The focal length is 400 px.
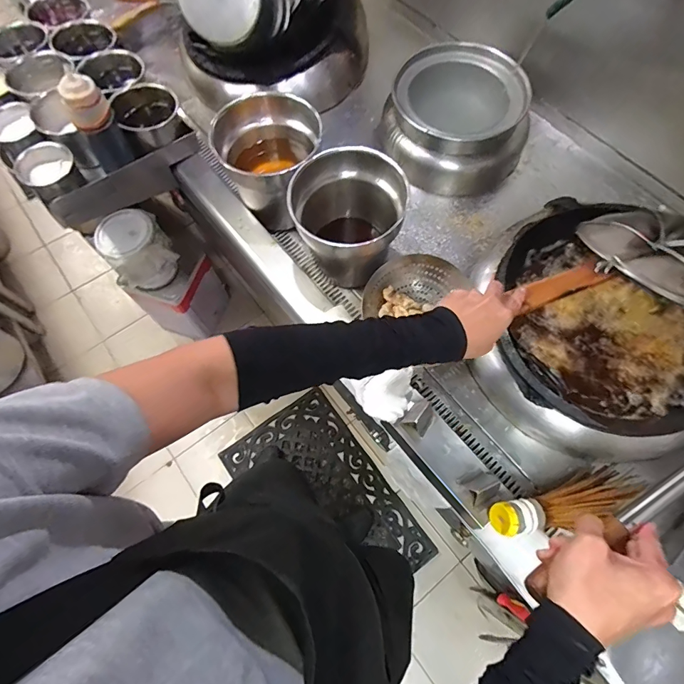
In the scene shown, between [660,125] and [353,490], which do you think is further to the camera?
[353,490]

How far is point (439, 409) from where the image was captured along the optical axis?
85.1 cm

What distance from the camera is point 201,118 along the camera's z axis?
1184 millimetres

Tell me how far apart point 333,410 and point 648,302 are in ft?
3.47

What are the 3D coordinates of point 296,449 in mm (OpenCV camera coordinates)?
(-172, 402, 1507)

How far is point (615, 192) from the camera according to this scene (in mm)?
1040

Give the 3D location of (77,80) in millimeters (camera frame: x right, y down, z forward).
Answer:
(-501, -496, 761)

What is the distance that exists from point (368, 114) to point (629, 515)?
43.67 inches

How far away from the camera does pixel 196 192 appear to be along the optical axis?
103.2 cm

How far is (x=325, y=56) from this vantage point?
1.06 meters

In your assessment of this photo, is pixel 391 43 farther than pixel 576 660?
Yes

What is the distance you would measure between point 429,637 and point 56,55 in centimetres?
192.4

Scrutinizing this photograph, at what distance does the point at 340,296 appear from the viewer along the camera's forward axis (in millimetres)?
966

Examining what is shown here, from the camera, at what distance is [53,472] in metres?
0.24

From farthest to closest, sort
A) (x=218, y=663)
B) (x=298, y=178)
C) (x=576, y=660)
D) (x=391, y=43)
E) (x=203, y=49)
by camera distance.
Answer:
(x=391, y=43) > (x=203, y=49) > (x=298, y=178) > (x=576, y=660) > (x=218, y=663)

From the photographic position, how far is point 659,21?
813 mm

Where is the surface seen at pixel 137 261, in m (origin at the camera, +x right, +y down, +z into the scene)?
(-0.628, -0.247, 1.236)

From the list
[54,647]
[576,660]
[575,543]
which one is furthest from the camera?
[575,543]

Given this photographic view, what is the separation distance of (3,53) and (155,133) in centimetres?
44.7

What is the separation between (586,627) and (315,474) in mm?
1215

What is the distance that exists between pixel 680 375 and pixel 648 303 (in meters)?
0.14

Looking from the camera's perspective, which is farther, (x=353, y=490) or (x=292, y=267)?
(x=353, y=490)

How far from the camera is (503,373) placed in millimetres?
933
